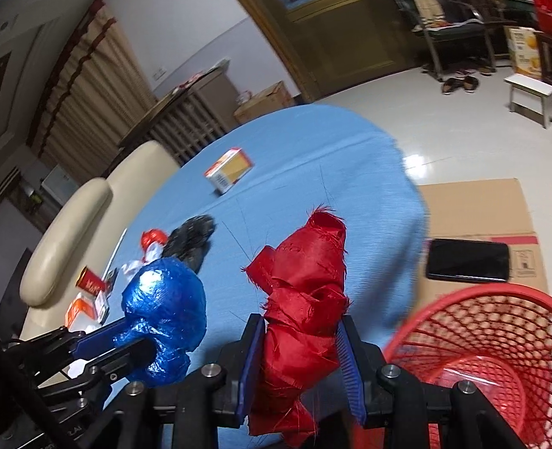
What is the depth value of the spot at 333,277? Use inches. Depth: 4.6 inches.
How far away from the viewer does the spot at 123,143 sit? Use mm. Its depth is about 2269 millimetres.
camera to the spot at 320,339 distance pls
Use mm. Somewhere near 104 millimetres.
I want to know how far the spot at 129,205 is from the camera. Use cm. The depth is 90.5 centimetres.
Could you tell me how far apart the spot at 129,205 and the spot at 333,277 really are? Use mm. I'd say 997 millimetres.
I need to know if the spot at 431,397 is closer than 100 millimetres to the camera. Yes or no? yes
